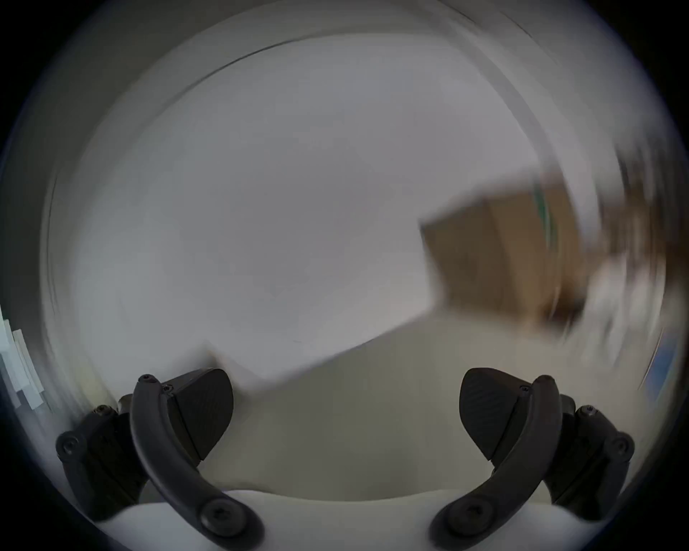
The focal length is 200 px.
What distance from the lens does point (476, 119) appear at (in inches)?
23.79

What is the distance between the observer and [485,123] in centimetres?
60.5

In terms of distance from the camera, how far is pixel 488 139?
605mm

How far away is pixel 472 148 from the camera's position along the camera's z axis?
599mm

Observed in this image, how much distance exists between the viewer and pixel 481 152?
1.969 ft
